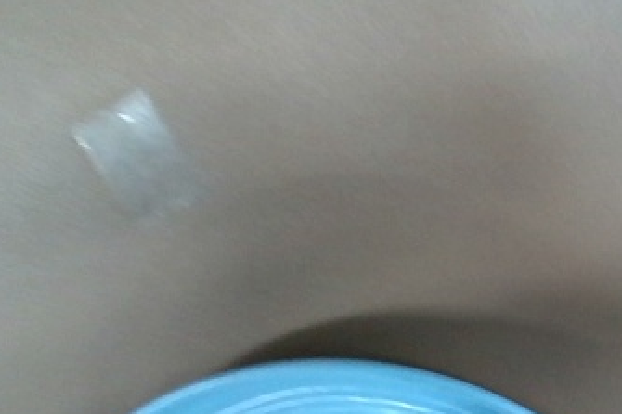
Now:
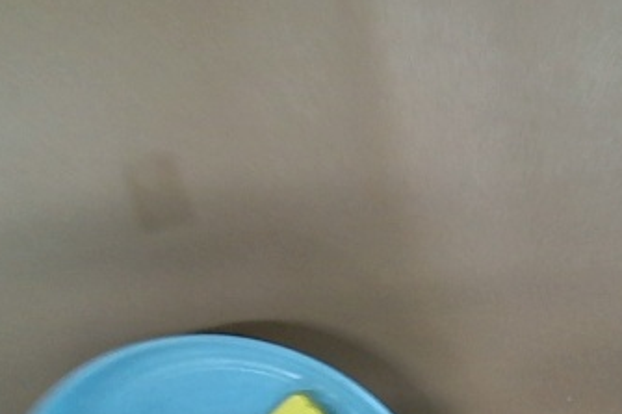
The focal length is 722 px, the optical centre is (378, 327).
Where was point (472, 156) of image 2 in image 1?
out of view
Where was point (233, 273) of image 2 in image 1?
[286, 264]
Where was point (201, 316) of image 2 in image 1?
[257, 335]
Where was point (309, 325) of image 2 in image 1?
[418, 317]
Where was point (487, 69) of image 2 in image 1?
out of view
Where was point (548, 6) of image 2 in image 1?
out of view
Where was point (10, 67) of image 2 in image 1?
out of view
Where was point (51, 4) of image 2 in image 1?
out of view
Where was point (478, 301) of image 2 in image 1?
out of view
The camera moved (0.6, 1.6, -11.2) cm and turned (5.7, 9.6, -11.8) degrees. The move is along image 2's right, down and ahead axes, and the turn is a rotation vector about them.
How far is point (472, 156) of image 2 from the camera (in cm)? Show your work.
In image 1: out of view, so can't triangulate
Estimated depth ≈ 28.3 cm
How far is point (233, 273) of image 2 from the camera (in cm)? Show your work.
In image 1: (286, 264)
Lens distortion: small
With the camera's turn undone = (286, 264) rotated by (-5.7, -9.6, 11.8) degrees = (169, 304)
Disparity in x = 169 - 233 = -64 px
Pixels from centre = 169 - 378 = -209 px
Depth = (focal length × move right - pixels from centre × move ahead) / disparity = (722 × 0.6 - (-209) × (-11.2)) / (-64) = (433.2 - 2340.8) / (-64) = -1907.6 / (-64) = 29.8 cm
